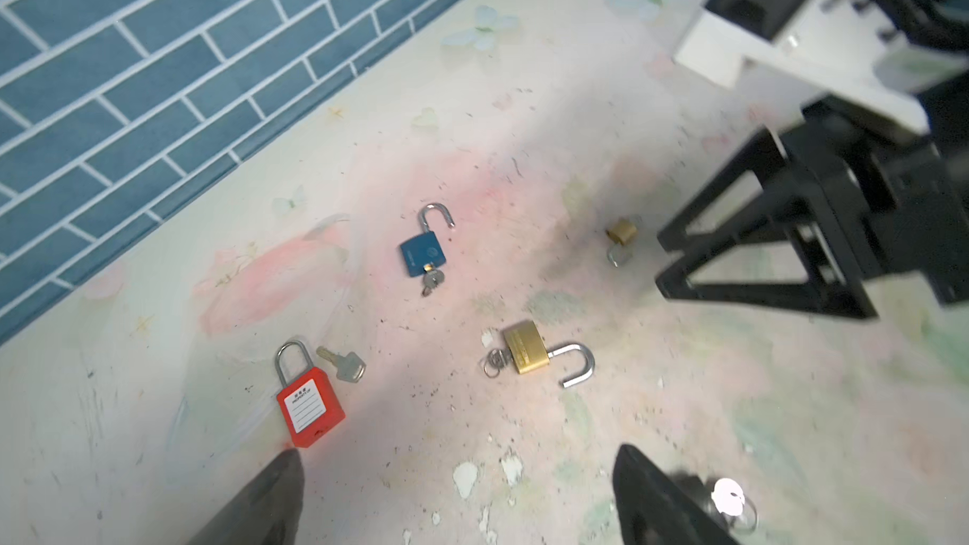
Picture this frame reflected across its horizontal center line. On which side of the brass padlock at x=527, y=353, left or right, does the silver key at x=350, y=366 land? left
If you average the pixel positions of the red lock and the brass padlock at x=527, y=353, is the result to the right or left of the brass padlock at x=527, y=353? left
If y increases upward from the bottom of the image, is the y of the blue padlock at x=421, y=249 minus the y of the red lock negative or positive? positive
For someone standing behind the camera and looking the same way, is the red lock to their left or right? left
